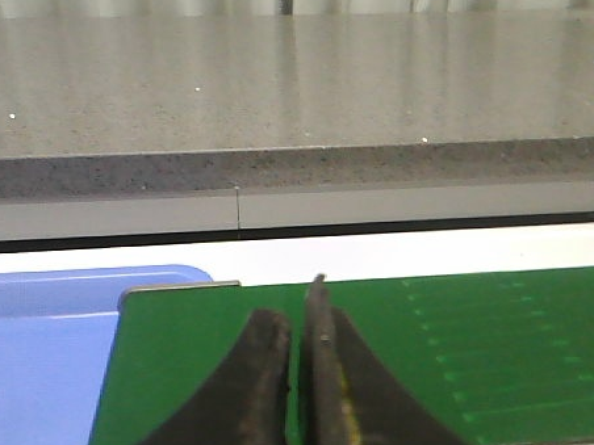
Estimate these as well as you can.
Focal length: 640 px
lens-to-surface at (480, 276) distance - 44.4 centimeters
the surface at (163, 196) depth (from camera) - 59.8 centimeters
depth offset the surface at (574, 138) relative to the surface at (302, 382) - 48.8 centimeters
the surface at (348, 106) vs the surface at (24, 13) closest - the surface at (348, 106)
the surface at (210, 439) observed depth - 7.4 centimeters
